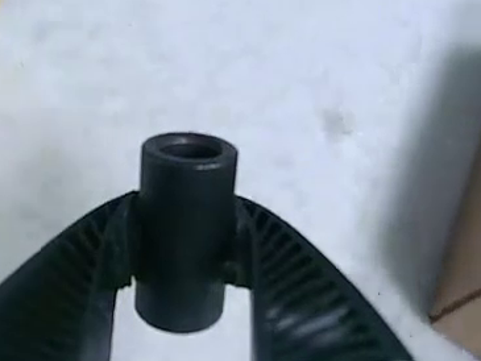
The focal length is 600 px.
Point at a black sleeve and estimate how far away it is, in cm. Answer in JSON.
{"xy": [189, 173], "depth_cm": 11.5}
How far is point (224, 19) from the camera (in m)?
0.261
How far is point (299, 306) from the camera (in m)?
0.096
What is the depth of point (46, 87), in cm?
22.3
